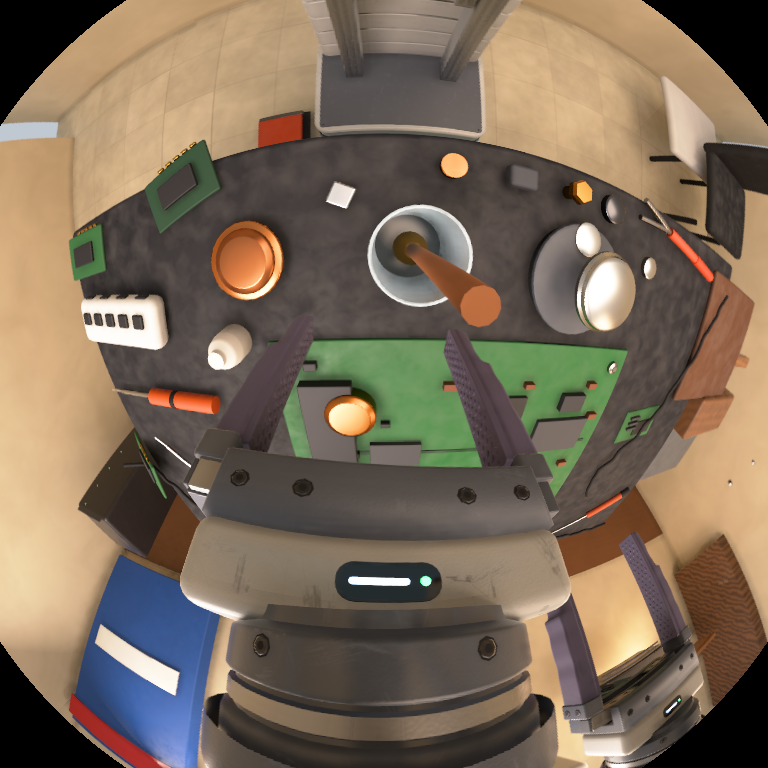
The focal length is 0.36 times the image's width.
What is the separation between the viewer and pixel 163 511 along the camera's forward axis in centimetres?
110.4

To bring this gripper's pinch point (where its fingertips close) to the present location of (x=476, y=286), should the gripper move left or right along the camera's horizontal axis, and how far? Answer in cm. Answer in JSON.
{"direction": "right", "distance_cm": 3.5}

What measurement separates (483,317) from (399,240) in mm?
244

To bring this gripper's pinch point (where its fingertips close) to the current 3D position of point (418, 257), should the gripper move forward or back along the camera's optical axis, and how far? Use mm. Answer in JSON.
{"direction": "forward", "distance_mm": 33}

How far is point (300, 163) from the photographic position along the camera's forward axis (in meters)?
0.283

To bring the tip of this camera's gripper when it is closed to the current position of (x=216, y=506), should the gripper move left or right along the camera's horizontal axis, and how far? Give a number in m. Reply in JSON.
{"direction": "left", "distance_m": 0.033}

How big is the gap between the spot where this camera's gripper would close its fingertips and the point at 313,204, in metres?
0.279

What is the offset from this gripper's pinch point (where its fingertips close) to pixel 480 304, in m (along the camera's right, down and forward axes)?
(0.037, 0.002, -0.072)

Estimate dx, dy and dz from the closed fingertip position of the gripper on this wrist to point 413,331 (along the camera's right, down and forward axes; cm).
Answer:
(4.8, -5.0, 25.7)

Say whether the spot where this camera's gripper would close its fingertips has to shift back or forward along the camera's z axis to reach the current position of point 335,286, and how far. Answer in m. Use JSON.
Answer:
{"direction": "forward", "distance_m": 0.217}

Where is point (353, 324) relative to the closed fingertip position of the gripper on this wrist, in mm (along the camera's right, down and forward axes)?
(-44, -60, 250)

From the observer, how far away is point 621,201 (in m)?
0.268

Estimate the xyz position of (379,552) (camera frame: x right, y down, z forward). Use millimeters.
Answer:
(-1, 31, 46)

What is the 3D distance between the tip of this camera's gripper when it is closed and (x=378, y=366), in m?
0.278

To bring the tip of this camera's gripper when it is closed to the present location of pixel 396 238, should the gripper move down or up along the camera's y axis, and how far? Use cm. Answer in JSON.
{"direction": "up", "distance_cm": 14.8}

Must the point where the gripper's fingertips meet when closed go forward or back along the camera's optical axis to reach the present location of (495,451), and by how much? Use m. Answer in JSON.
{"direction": "back", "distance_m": 0.076}

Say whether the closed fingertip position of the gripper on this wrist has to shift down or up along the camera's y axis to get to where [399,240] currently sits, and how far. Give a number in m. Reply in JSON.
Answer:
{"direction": "up", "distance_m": 0.136}

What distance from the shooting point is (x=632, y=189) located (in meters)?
0.758
